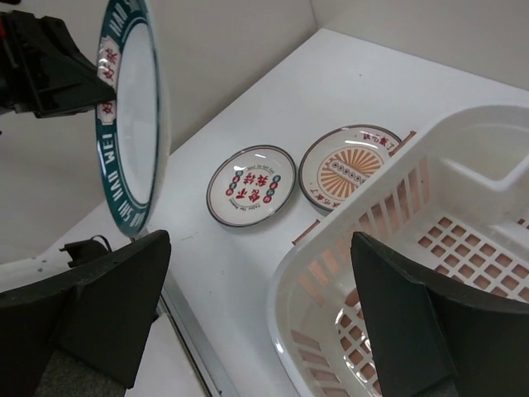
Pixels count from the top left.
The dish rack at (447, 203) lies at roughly 0.473 metres from the camera.
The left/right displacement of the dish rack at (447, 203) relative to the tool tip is 0.262 metres to the right.
